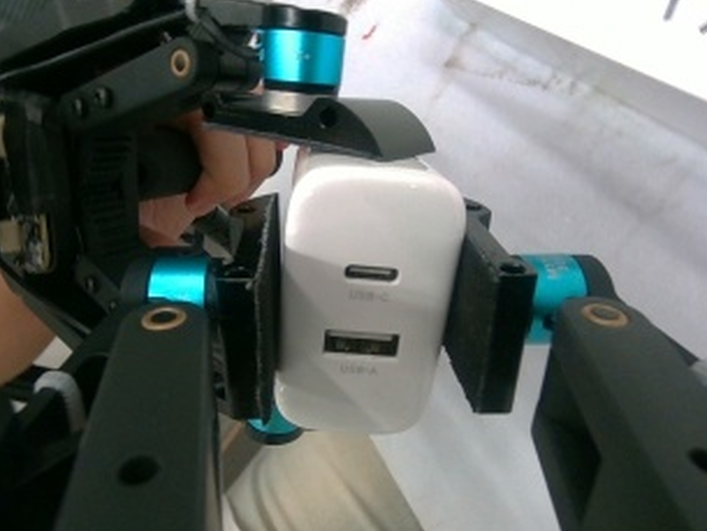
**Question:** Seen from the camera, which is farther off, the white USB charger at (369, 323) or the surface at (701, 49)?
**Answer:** The surface at (701, 49).

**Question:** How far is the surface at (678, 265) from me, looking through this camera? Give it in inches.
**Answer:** ~5.3 inches.

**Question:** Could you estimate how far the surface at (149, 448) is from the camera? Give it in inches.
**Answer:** ~1.9 inches.

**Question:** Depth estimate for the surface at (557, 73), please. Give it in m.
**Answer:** ~0.186 meters.

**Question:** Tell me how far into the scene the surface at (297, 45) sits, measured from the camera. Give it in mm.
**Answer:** ~87 millimeters.

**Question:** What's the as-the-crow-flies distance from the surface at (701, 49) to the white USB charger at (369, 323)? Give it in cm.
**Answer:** ~10.1 centimeters.

